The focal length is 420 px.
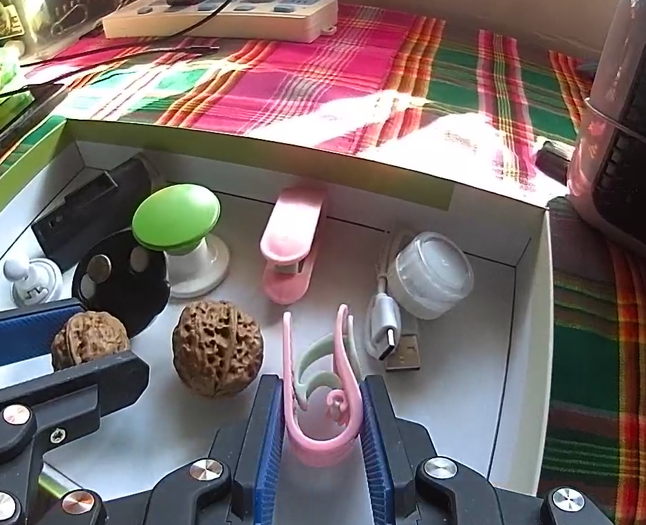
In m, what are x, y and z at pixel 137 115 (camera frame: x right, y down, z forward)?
(-0.123, -0.099, 0.252)

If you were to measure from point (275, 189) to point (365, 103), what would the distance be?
11.2cm

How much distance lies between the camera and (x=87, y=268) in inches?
5.55

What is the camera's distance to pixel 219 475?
7.5 cm

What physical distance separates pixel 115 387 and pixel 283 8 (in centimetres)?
33.0

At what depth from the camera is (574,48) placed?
365 mm

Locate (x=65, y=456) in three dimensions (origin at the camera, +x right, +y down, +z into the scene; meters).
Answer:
(-0.089, 0.066, 0.115)

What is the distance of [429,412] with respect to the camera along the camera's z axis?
129mm

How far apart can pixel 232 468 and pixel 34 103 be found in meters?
0.342

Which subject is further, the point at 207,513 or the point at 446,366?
the point at 446,366

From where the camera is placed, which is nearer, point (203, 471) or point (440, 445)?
point (203, 471)

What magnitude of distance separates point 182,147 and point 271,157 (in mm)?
45

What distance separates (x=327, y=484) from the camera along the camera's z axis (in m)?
0.115

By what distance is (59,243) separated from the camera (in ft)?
0.517

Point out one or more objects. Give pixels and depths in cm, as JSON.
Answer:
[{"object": "pink clip", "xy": [322, 416], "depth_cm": 11.6}, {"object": "power strip", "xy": [224, 20], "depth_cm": 33.3}]

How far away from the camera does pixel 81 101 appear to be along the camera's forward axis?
278 millimetres

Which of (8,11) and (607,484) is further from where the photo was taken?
(8,11)

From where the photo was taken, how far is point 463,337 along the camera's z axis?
0.147 metres
